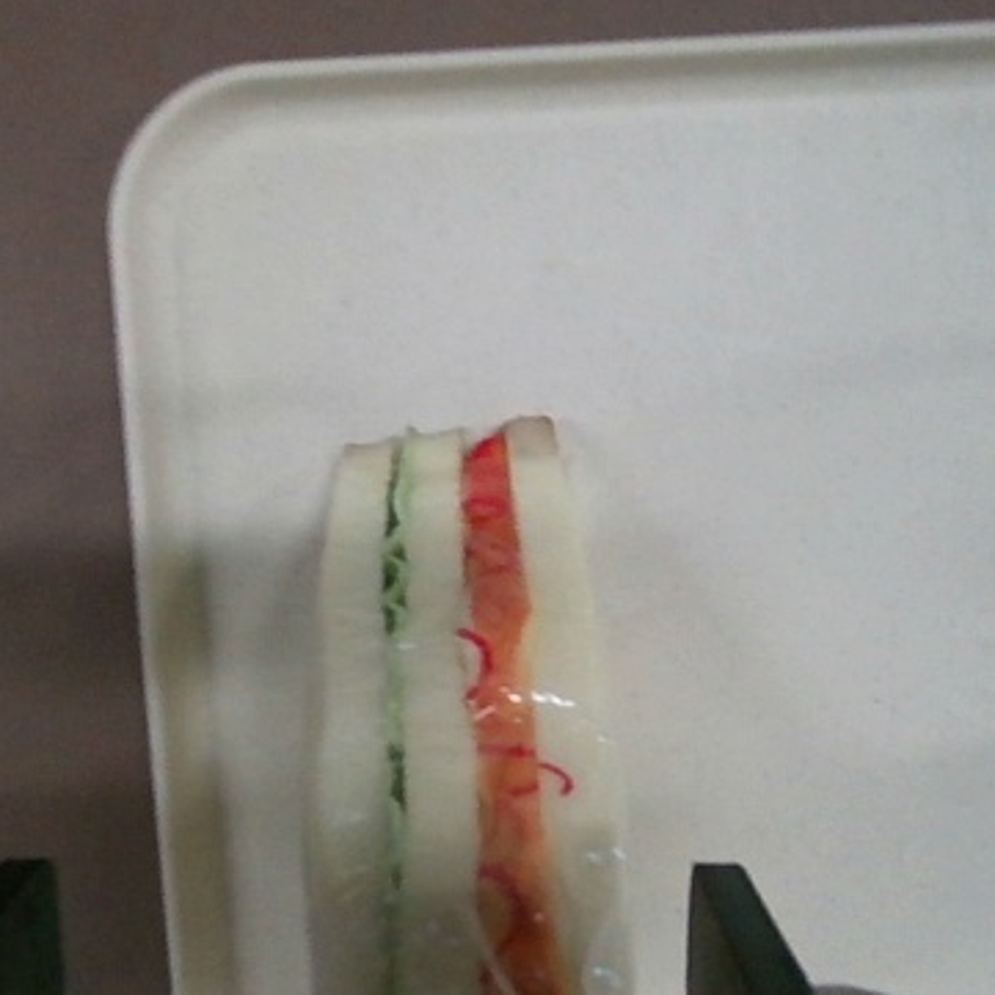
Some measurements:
What movement along the gripper's own three axes takes its tips to the tray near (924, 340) in cm?
11.4 to the right / 8.2 up / 8.5 forward
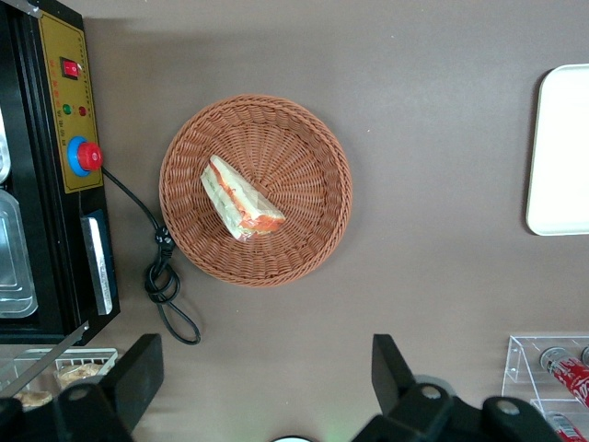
What movement along the gripper's own three axes takes its tips to the basket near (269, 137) in cm?
2.9 to the left / 12.2 up / 42.0 forward
